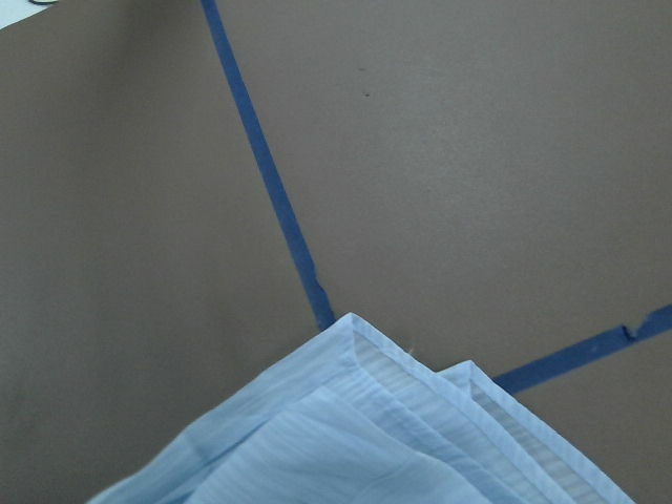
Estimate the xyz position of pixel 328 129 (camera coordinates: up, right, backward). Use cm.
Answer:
(7.3, -0.6, -29.4)

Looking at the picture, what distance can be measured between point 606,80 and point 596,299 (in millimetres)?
131

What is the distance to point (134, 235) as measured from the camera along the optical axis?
0.292 m

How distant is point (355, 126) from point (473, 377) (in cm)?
15.8

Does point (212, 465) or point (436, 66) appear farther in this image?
point (436, 66)

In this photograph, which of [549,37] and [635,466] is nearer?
[635,466]

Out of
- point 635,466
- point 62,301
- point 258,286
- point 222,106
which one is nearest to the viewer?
point 635,466

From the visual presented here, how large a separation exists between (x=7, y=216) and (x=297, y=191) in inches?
7.75

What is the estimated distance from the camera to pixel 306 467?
21.5 centimetres

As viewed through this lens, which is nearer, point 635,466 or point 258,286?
point 635,466

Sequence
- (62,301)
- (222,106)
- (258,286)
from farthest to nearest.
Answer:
1. (222,106)
2. (62,301)
3. (258,286)

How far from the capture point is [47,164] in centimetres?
32.9

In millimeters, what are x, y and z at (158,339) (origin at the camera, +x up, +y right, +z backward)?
(-48, -97, -263)

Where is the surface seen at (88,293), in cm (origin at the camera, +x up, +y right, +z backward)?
(-2.5, -14.5, -28.3)

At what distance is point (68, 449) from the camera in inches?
9.76

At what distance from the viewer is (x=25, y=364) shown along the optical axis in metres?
0.272

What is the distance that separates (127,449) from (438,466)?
152 millimetres

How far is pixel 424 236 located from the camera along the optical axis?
10.09 inches

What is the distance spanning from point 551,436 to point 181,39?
0.343 m

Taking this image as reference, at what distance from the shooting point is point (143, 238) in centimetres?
29.0

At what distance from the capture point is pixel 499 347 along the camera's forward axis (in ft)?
0.743

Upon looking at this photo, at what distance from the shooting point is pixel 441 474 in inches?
8.12

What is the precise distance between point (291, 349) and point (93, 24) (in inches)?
12.30
